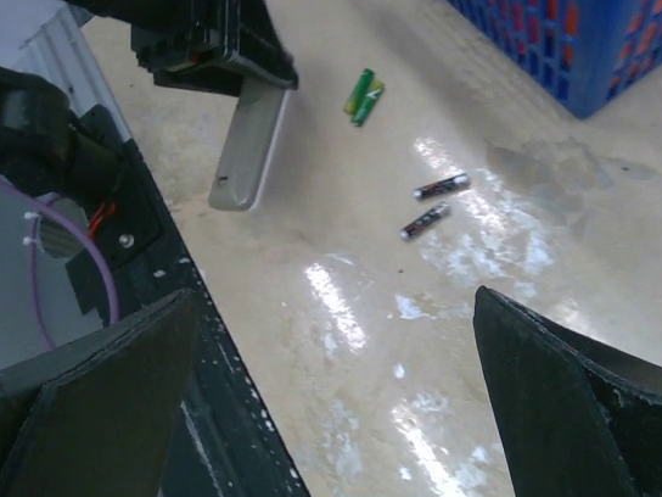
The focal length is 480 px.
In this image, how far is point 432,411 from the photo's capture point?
341 mm

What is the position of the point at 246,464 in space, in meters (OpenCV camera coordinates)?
(-0.066, 0.169, 0.377)

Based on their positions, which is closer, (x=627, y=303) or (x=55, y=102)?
(x=627, y=303)

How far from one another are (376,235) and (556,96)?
17.1 cm

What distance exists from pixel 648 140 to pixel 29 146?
470mm

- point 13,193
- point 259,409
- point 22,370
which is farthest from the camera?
point 13,193

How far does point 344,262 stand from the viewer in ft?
1.297

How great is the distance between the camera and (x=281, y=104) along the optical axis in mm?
363

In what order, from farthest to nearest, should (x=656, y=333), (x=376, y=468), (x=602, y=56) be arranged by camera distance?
(x=376, y=468)
(x=656, y=333)
(x=602, y=56)

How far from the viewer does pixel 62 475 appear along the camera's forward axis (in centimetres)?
7.8

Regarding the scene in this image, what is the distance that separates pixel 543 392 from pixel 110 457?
0.289ft

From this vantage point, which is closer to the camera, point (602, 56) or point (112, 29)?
point (602, 56)

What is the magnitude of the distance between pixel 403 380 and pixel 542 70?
245mm

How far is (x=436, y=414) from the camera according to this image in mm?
340

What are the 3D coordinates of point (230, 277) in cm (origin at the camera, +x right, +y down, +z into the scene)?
(-9.0, 2.6, 43.3)

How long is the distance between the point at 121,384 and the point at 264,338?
0.310m

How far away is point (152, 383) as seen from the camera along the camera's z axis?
11.5cm

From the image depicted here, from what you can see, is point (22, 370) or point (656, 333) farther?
point (656, 333)

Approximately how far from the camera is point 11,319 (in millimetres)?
515

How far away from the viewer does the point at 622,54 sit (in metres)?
0.277

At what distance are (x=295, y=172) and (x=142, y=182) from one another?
175mm

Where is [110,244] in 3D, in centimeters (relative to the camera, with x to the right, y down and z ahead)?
(-22.3, -0.4, 48.4)

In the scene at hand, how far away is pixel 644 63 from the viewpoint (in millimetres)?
311
